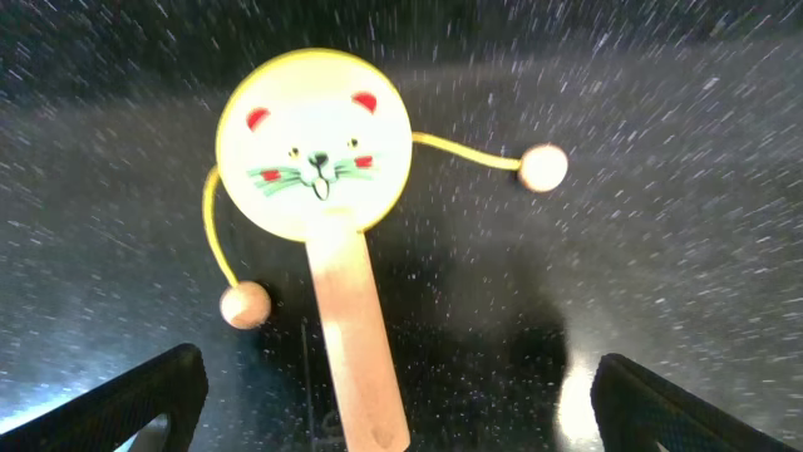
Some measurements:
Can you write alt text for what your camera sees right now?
A wooden-handled toy rattle drum with a painted animal face and two beads on yellow cords lies on a glossy black surface.
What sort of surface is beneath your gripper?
It is a shiny, dark surface with light speckles, like a polished stone countertop.
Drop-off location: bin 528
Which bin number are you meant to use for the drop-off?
Bin 528
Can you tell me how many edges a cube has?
12 edges
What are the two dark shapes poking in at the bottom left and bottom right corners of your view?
They look like the tips of my gripper's fingers.
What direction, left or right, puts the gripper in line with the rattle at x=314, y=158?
left
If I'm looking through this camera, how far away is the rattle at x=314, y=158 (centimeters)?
9.1 cm
